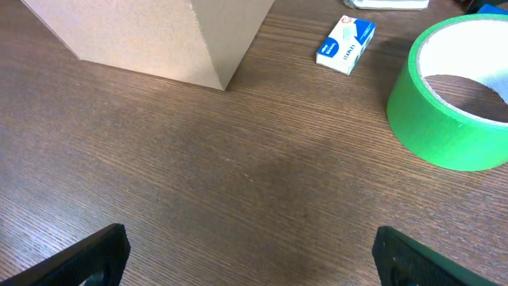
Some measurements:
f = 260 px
From the end effector fingertips to the tape roll it is 0.136 m.
